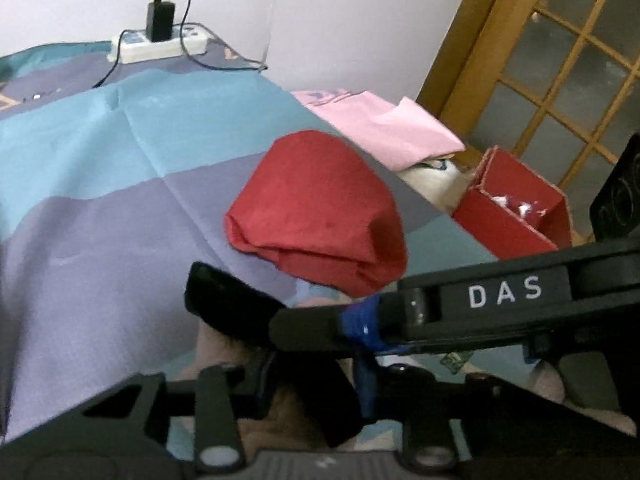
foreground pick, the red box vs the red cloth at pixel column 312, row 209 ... The red cloth.
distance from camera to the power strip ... 0.441 m.
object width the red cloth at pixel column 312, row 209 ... 0.126 m.
